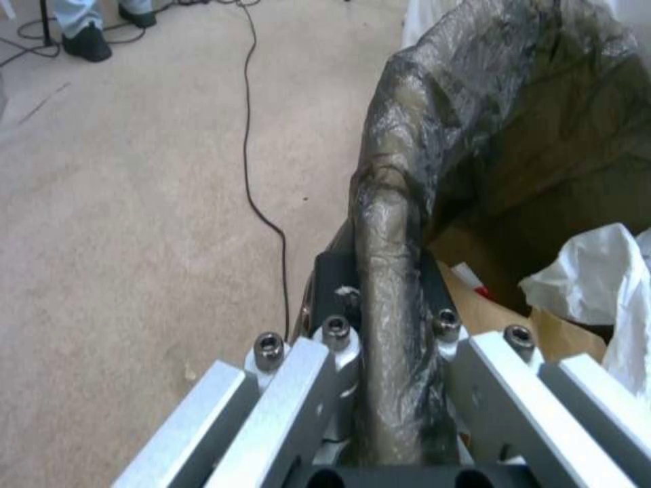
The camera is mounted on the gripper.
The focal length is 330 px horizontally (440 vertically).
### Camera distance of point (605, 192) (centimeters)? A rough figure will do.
20 cm

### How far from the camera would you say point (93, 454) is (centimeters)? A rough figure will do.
49 cm

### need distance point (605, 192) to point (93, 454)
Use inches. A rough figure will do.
25 in

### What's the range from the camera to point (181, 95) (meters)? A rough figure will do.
1.07 m

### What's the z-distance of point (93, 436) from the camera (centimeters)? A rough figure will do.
50 cm

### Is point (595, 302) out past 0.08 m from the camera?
yes

